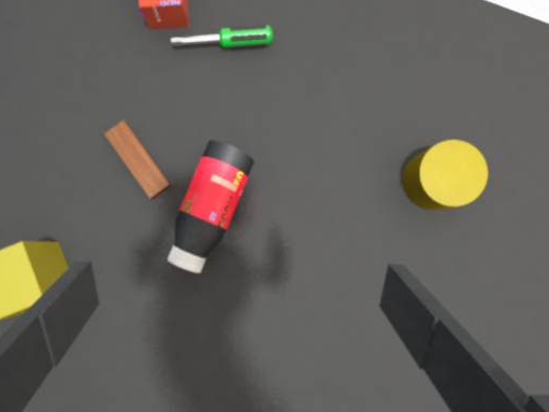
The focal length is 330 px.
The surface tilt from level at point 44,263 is 90°.
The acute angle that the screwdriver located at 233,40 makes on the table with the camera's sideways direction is 3°.
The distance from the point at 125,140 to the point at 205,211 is 0.110m.
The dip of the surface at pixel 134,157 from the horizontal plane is 0°.
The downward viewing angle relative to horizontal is 82°.
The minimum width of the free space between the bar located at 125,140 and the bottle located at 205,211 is 0.024m.
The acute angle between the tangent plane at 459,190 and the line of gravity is 90°.
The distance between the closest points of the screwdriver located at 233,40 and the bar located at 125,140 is 0.081m.
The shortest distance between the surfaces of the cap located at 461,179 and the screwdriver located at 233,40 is 0.166m.
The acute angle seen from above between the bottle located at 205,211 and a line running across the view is 68°.
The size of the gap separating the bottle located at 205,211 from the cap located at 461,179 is 0.135m.
